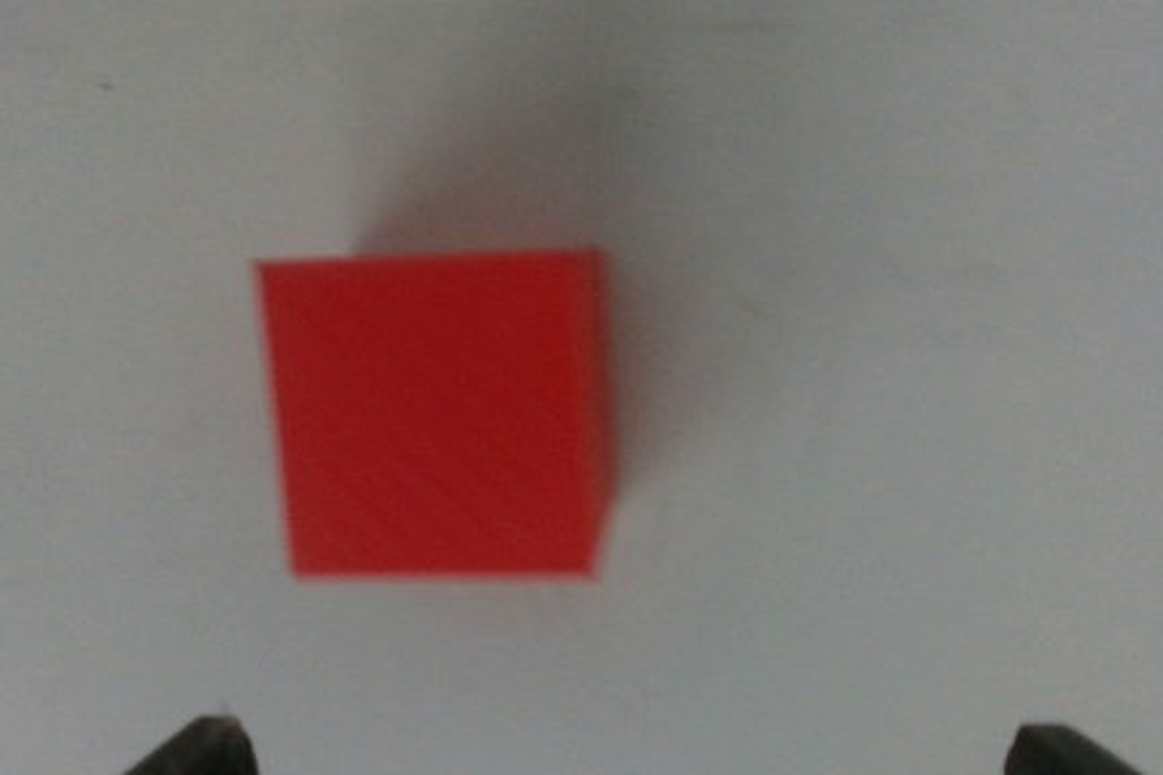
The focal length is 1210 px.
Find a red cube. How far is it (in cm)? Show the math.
Location: (432, 413)
Endpoints: (431, 253), (443, 576)
Size in the image = √((443 - 431)² + (576 - 253)²) = 323 px
Real size ≈ 4.8 cm
Depth = focal length · real size / size in the image = 1210 · 4.8 / 323 = 18.0 cm
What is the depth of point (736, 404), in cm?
22.7
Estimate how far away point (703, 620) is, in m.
0.238
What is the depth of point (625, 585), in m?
0.238
